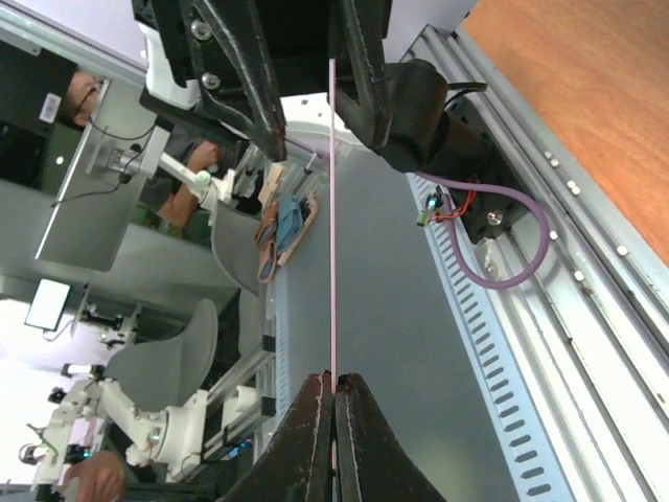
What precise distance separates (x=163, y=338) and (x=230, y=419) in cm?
305.9

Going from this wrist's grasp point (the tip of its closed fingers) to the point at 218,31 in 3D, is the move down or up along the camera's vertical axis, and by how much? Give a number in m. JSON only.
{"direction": "up", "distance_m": 0.104}

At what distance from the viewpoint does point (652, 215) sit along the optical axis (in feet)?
0.926

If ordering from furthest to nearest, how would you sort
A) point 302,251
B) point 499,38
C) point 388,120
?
point 302,251 → point 499,38 → point 388,120

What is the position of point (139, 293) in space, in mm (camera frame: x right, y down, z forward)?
(-1533, 362, 3269)

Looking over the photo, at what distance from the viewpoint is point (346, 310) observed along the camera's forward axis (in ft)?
1.911

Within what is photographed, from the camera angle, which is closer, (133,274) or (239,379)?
(239,379)

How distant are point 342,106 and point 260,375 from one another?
670mm

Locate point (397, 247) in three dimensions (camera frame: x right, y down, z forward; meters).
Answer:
(0.084, -0.001, 0.524)

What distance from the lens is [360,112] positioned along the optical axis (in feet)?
0.488

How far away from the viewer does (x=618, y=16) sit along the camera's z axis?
355mm

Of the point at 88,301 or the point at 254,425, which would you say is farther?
the point at 88,301

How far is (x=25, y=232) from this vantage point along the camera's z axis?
298.3 cm

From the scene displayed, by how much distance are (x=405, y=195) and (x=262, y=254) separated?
1.332ft

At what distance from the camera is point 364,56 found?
5.31 inches

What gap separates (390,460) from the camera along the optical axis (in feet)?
0.184

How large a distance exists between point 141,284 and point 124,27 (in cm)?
293.8

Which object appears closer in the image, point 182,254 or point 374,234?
point 374,234

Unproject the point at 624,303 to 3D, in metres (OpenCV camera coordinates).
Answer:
(0.205, 0.039, 0.285)

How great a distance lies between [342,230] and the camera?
67.2 cm

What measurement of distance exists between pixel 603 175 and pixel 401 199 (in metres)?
0.260

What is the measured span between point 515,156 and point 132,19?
0.581 meters

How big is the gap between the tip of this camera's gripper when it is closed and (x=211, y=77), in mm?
135

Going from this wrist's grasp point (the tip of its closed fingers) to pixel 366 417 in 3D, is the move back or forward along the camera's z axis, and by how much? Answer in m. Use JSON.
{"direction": "back", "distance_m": 0.027}

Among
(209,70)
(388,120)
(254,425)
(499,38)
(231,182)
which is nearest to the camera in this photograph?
(388,120)

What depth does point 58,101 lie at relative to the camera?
2.544 feet

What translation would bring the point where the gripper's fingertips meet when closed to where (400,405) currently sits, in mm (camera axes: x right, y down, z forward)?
(72, 131, 335)
